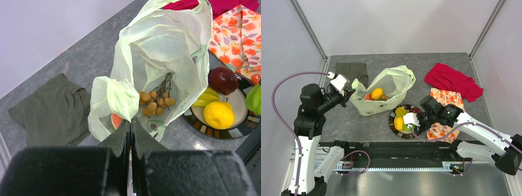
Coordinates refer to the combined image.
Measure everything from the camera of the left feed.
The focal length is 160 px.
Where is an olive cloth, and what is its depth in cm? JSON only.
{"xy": [53, 110], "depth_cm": 53.6}
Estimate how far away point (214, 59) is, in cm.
55.3
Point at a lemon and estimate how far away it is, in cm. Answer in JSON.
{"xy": [219, 114], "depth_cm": 40.4}
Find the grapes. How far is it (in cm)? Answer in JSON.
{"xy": [157, 100], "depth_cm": 48.6}
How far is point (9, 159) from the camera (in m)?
0.519
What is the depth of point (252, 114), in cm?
43.6
